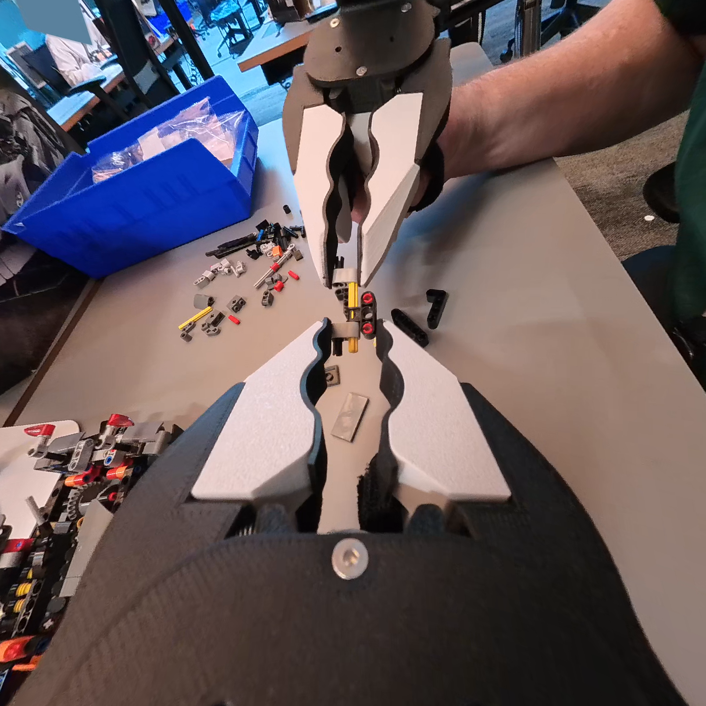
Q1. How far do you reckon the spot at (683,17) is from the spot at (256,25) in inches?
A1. Roughly 241.2 in.

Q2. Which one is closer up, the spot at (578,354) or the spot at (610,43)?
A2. The spot at (578,354), I think.

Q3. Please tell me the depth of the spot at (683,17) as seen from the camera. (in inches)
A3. Looks like 8.2 in.

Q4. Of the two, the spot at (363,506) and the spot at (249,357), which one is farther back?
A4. It would be the spot at (249,357).

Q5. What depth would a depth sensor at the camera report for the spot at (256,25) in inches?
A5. About 164.5 in.

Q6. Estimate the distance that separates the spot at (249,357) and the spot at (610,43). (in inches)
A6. About 15.0 in, straight-line.

